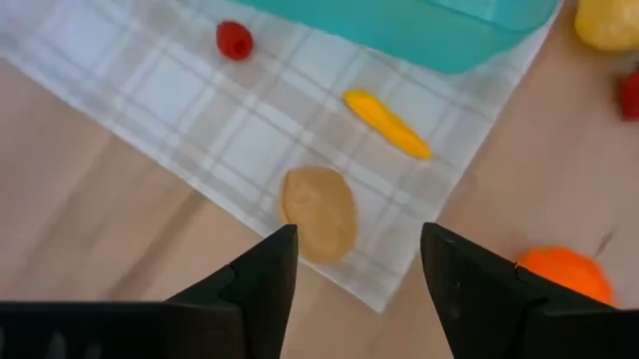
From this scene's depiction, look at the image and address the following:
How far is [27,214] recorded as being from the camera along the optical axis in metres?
0.190

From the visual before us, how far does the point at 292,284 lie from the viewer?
9.4 cm

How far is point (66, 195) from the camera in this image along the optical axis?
19.2 cm

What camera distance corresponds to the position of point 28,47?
0.203m

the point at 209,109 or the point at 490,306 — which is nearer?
the point at 490,306

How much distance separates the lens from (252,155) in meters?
0.203

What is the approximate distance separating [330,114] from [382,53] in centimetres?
5.6

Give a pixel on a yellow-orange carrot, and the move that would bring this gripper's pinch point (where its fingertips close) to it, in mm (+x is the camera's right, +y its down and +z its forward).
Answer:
[385,124], offset (30, -56, 94)

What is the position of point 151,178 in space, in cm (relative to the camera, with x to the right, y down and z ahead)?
(-10.5, -0.3, 19.7)

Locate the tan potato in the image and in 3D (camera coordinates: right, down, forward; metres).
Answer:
[319,211], at (-0.002, 0.016, 0.177)

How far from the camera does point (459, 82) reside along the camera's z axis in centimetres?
21.7

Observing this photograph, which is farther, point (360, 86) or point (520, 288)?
point (360, 86)

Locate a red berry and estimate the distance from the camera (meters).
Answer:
[233, 40], 0.204 meters

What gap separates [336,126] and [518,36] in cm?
10.7

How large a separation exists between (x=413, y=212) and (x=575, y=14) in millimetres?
187

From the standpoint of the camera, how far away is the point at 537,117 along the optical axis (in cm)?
21.8

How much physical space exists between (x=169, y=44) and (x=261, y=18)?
63 millimetres

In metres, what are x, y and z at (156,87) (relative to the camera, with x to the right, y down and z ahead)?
(-0.107, -0.061, 0.206)

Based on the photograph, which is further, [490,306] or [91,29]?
[91,29]

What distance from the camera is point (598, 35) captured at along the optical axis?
207mm
